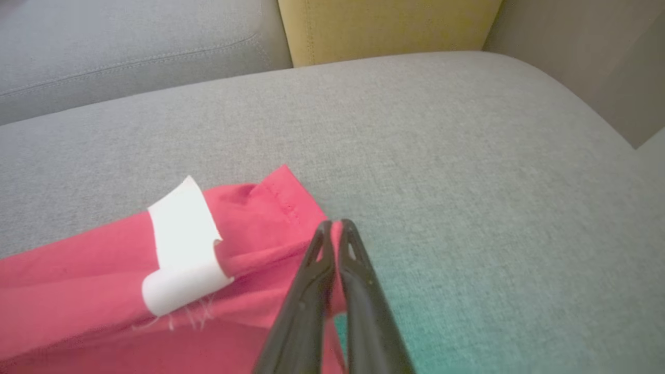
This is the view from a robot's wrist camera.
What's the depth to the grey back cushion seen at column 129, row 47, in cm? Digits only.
35.9
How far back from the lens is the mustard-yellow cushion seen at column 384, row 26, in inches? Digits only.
13.2
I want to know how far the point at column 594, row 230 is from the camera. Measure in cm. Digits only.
15.5
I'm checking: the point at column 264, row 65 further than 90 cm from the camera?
Nope
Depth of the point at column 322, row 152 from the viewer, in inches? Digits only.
7.4
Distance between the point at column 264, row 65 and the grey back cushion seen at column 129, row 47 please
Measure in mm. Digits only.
194
